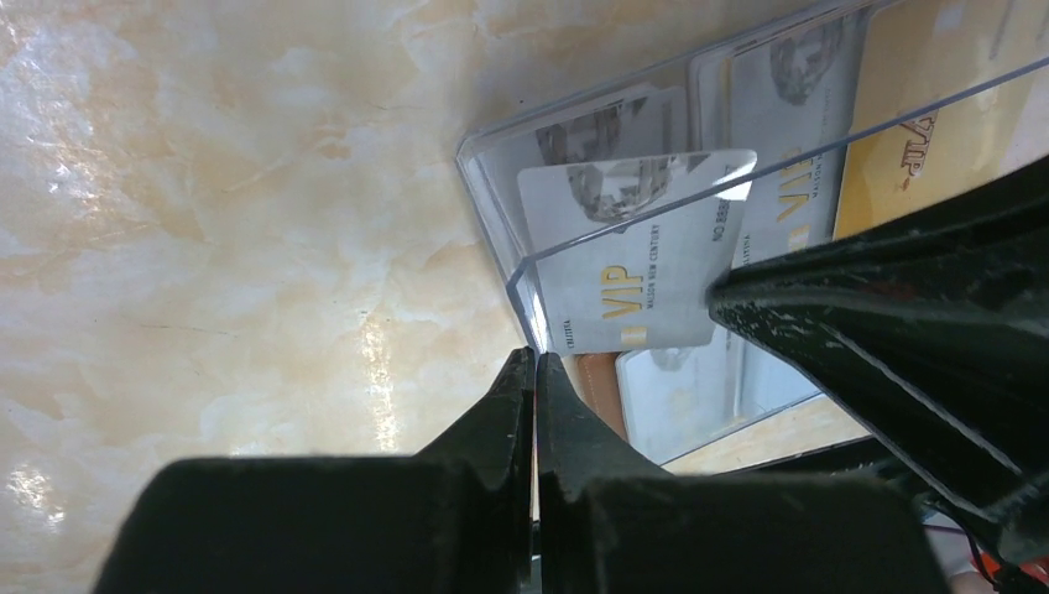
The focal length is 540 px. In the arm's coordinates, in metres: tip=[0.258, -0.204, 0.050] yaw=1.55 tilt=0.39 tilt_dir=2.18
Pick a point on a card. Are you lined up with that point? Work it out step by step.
Card: at (624, 284)
Where the gripper would land: (495, 284)
Error right in the picture: about 0.037 m
Error up in the picture: about 0.007 m
Picture right, in the arm's axes = (cos(yaw), sin(yaw)) = (cos(1.55), sin(1.55)) = (0.021, 1.000)
Picture up, in the arm's axes = (-sin(yaw), cos(yaw)) = (-1.000, 0.021)
Move = error right * picture right + error up * picture up = 0.037 * (0.021, 1.000) + 0.007 * (-1.000, 0.021) = (-0.006, 0.037) m
Target = tip + move = (0.258, -0.204) + (-0.006, 0.037) = (0.252, -0.167) m
Length of the move = sqrt((-0.006)^2 + 0.037^2) = 0.037 m
Lined up (within 0.02 m)? 0.037 >= 0.02, so no
